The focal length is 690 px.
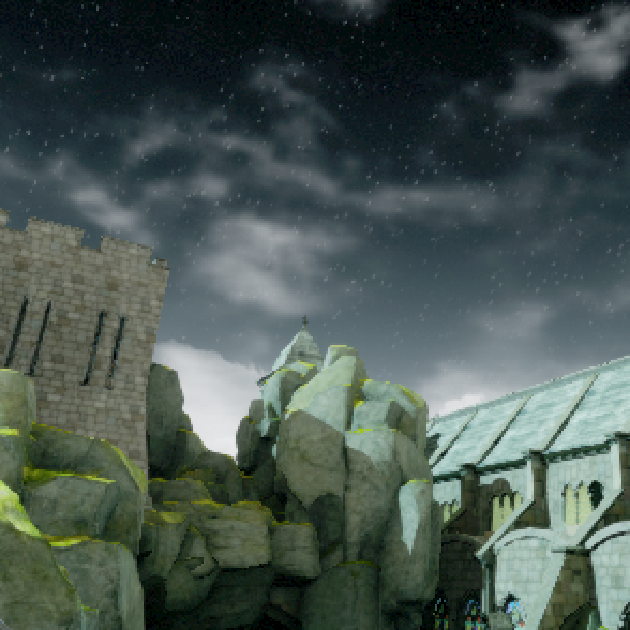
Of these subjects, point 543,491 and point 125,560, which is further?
point 543,491

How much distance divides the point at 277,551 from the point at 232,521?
261cm

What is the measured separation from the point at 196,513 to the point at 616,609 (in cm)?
1820

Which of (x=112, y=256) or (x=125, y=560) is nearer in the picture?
(x=125, y=560)

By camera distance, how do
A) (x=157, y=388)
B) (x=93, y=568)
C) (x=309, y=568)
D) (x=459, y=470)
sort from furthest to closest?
(x=157, y=388) → (x=459, y=470) → (x=309, y=568) → (x=93, y=568)

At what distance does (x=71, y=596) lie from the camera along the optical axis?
12.7m

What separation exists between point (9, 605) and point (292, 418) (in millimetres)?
25987

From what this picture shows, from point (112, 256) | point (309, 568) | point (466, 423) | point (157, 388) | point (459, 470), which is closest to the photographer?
point (309, 568)

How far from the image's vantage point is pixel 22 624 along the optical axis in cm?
1200

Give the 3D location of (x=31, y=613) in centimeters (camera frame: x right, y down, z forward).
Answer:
(-444, 482, 1216)

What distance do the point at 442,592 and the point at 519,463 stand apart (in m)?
7.79

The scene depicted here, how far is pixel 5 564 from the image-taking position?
486 inches

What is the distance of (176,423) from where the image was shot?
146ft

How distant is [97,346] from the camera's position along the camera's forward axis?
33.9 m

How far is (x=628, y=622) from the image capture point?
24.6 m

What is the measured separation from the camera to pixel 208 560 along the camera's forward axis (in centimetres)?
3084

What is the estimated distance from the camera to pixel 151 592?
93.4 ft

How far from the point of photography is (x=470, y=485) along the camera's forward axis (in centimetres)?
4007

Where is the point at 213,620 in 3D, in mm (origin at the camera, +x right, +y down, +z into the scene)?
(-4069, 13185, 31250)

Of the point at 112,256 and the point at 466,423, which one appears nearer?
the point at 112,256

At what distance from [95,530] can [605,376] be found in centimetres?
2869

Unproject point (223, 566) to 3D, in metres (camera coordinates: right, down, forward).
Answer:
(-3.64, 10.92, 31.24)

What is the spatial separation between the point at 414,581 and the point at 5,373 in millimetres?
19880
